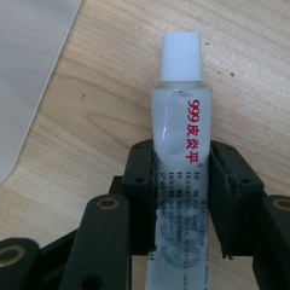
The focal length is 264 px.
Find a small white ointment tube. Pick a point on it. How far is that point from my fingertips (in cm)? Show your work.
Where the fingertips would meet: pixel (179, 160), depth: about 11.2 cm
Small white ointment tube: pixel (180, 168), depth: about 8.2 cm
Ahead = object depth - fingertip depth = 8.2 - 11.2 = -3.0 cm
Right of the fingertips: about -0.2 cm
Down from the fingertips: about 0.1 cm
Total distance = sqrt(ahead^2 + right^2 + down^2) = sqrt((-3.0)^2 + (-0.2)^2 + 0.1^2) = 3.0 cm
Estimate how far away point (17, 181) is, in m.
0.12
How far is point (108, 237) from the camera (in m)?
0.06
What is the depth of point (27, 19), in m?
0.10
